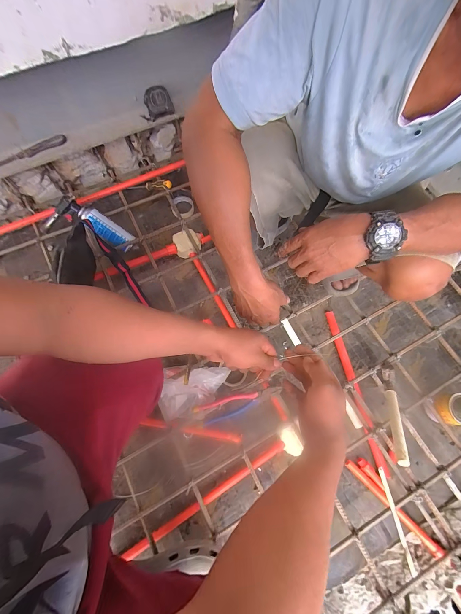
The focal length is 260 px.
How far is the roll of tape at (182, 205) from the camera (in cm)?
101.1
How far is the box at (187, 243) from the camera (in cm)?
93.6
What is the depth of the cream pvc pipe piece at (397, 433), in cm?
67.9
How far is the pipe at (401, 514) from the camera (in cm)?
70.6
